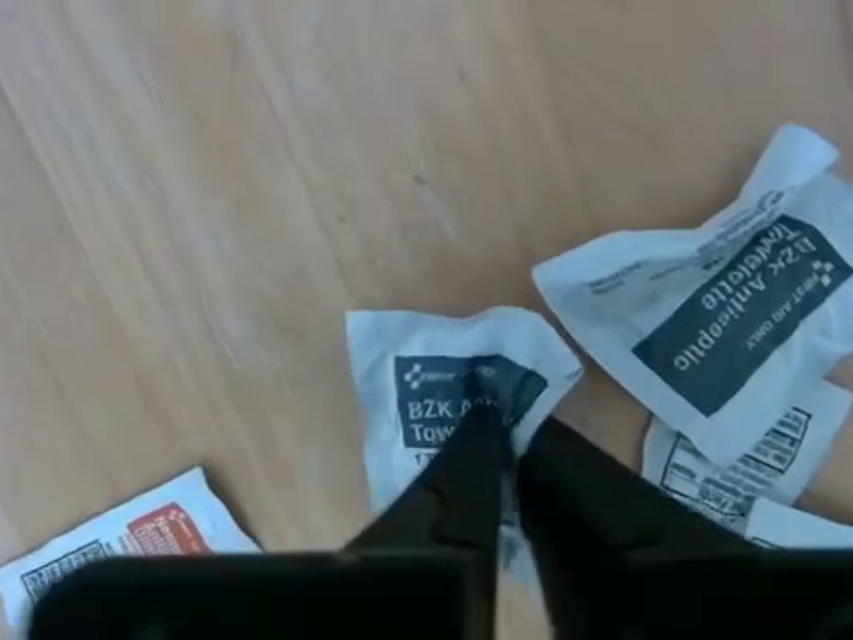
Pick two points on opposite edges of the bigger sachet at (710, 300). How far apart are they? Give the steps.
True span ≈ 5.1 cm
Opposite edges: (617, 381), (846, 182)
Span in pixels = sqrt((846 - 617)^2 + (381 - 182)^2) = 303 px
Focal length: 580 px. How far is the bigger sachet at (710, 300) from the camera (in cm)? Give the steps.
Distance from the camera = focal length * true span / span in pixels = 580 * 5.1 / 303 = 9.8 cm
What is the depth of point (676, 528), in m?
0.061
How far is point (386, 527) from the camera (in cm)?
6.2
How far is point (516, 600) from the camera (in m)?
0.120
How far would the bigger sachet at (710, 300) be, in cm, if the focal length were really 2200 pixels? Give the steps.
Distance from the camera = focal length * true span / span in pixels = 2200 * 5.1 / 303 = 37.0 cm
